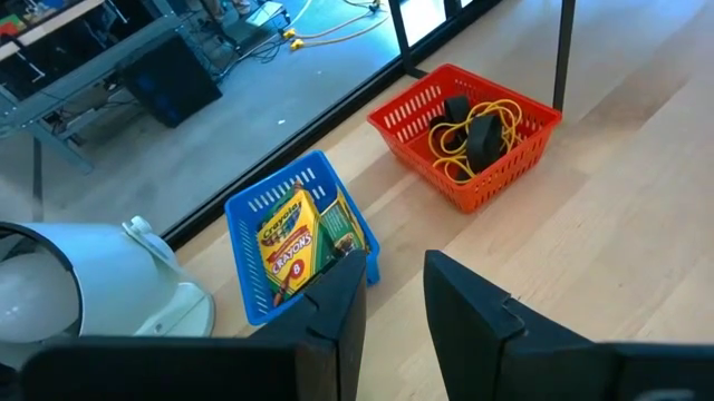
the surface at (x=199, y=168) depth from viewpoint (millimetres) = 2104
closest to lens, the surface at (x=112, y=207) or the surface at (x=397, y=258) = surface at (x=397, y=258)
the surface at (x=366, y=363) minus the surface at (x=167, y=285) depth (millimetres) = -46
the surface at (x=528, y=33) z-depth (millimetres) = 480
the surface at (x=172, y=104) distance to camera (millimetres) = 2503
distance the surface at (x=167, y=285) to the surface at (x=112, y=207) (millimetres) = 2267
